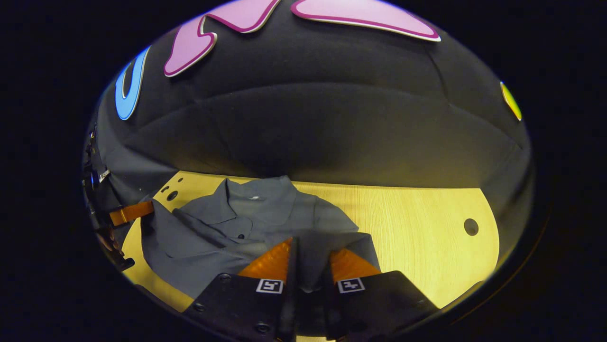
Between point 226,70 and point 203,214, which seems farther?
point 203,214

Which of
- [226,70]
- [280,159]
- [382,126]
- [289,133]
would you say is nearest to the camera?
[226,70]

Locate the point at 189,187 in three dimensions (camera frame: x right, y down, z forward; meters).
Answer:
(-0.393, 0.049, 0.412)

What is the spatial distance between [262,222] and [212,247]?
0.115 metres

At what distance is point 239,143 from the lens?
254 millimetres

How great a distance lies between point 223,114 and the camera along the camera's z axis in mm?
193

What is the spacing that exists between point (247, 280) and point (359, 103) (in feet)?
0.691

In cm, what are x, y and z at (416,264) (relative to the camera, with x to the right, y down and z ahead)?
(17.6, 16.0, 14.8)

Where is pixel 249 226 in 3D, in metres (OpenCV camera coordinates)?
(-0.106, 0.113, 0.262)

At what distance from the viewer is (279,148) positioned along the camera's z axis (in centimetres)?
25.2

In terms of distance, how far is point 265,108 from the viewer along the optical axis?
18.0 cm

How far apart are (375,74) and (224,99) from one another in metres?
0.196

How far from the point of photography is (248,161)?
0.307m

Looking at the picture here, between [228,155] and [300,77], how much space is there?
238mm

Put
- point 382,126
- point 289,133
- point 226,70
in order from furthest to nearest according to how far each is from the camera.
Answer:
point 289,133 → point 382,126 → point 226,70

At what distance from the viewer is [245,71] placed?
0.428 ft

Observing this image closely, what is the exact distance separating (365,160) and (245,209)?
0.842ft

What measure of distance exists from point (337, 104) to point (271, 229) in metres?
0.246

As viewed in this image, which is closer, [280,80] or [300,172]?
[280,80]

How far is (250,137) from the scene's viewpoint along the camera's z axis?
0.235 m

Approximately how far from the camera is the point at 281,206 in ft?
0.956

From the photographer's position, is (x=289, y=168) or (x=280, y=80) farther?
(x=289, y=168)

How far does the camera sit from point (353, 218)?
25.7 centimetres
